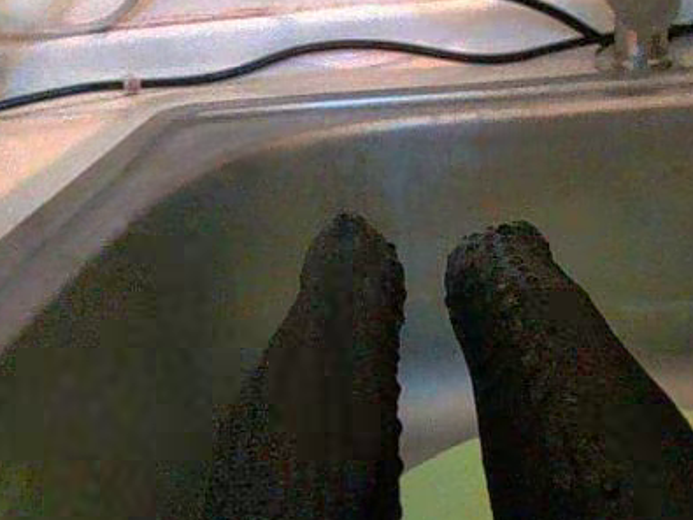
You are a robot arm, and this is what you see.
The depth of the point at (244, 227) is 32.9 cm.
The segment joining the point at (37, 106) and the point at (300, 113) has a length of 18.3 cm.
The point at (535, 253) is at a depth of 9.0 cm.
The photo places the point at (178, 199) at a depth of 30.6 cm.
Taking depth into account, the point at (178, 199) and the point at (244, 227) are 3.6 cm apart.
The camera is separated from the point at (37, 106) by 43.4 cm.
